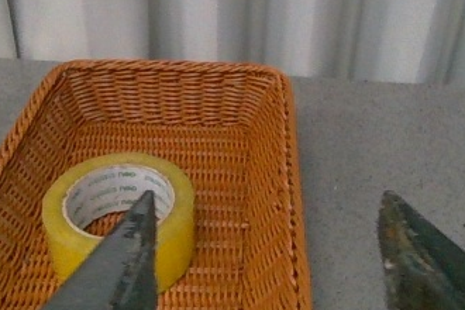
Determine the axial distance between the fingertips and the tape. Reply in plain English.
Roughly 26.7 centimetres.

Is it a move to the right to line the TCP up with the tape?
nope

